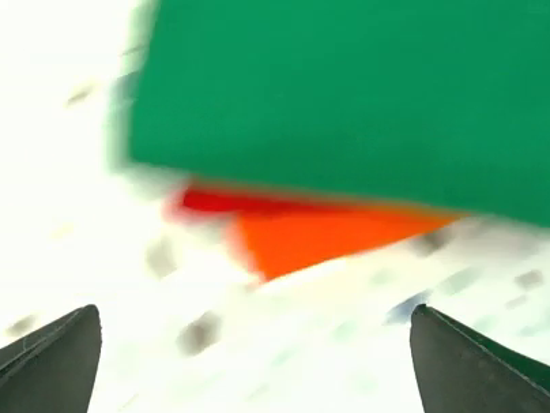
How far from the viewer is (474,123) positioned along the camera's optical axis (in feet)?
0.760

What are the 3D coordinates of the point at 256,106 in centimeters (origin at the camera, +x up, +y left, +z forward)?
(4.0, 0.8, 22.4)

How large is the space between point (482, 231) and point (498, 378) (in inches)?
8.34

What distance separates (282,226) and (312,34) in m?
0.088

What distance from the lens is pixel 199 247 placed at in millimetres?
280

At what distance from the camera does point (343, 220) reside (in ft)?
0.864

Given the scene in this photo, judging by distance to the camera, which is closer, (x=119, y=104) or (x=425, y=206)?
(x=425, y=206)

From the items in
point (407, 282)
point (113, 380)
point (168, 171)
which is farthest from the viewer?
point (407, 282)

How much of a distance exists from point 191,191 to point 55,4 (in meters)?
0.145

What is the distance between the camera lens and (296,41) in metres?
0.232

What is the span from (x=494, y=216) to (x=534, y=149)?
1.28 inches

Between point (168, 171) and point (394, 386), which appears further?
point (394, 386)

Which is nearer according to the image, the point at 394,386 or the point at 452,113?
the point at 452,113

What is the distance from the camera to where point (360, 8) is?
0.238m

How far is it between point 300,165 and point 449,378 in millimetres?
120

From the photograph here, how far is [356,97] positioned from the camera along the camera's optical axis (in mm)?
229

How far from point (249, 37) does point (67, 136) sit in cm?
11.8

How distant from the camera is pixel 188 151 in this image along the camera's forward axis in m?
0.218

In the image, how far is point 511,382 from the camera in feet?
0.304

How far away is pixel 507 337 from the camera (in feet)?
0.936

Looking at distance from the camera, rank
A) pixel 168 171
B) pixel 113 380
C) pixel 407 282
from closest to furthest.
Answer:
pixel 168 171
pixel 113 380
pixel 407 282

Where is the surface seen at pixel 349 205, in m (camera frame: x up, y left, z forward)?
(0.000, -0.036, 0.263)

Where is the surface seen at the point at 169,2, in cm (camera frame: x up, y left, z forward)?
(8.4, 4.4, 22.9)
